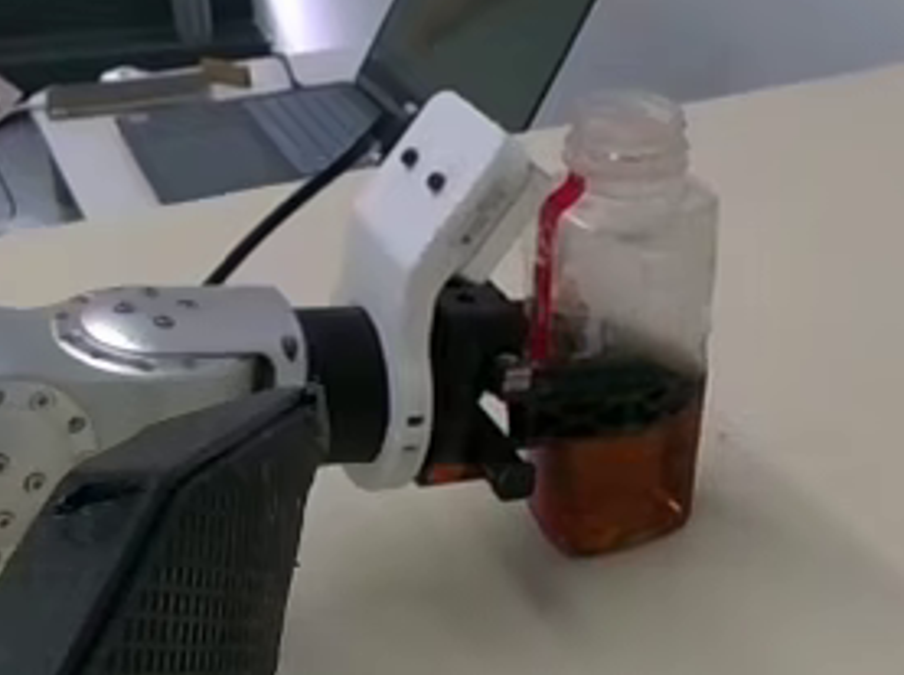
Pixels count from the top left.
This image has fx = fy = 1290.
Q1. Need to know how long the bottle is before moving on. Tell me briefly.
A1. About 15.3 cm.

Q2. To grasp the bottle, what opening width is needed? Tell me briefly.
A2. Around 5.8 cm across.

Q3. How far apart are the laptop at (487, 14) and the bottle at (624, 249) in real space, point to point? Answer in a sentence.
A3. It comes to 61.4 cm.

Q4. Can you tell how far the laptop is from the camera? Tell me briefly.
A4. Approximately 95.6 cm.

